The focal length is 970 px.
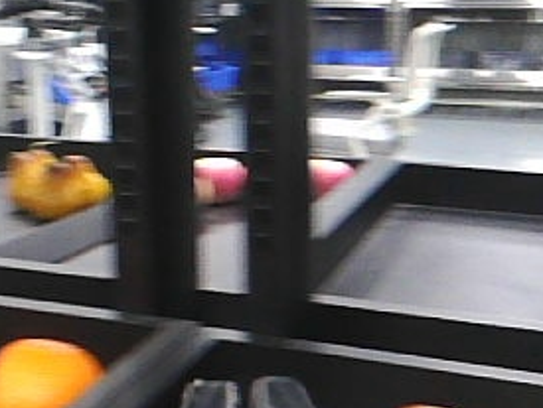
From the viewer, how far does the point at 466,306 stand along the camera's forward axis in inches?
42.73

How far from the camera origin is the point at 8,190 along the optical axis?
1.662 m

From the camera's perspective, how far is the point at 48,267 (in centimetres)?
101.2

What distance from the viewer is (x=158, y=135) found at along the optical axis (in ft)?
2.852

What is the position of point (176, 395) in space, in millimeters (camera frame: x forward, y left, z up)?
(748, 73, -148)

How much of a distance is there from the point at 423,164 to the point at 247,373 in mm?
794

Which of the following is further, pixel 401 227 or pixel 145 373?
pixel 401 227

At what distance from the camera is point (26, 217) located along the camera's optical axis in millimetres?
1486

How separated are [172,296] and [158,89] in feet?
0.637

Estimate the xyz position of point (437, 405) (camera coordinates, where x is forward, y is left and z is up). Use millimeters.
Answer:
(769, -129, -158)

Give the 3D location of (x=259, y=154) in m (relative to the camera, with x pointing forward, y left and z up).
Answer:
(0.805, 0.010, 0.041)

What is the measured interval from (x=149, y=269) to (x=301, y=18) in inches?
10.26

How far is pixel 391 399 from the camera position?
2.565 ft

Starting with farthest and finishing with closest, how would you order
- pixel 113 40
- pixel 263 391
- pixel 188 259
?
pixel 188 259 → pixel 113 40 → pixel 263 391

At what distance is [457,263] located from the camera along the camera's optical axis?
4.080 ft

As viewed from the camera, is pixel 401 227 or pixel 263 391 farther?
pixel 401 227

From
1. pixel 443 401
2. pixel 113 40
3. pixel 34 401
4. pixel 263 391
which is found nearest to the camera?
pixel 263 391

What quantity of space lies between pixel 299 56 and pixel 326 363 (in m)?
0.255

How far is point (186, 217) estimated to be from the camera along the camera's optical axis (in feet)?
2.959

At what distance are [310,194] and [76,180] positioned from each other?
684 mm

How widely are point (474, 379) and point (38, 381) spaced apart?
0.331 meters

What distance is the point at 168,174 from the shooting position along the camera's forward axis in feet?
2.892

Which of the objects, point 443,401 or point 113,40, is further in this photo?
point 113,40
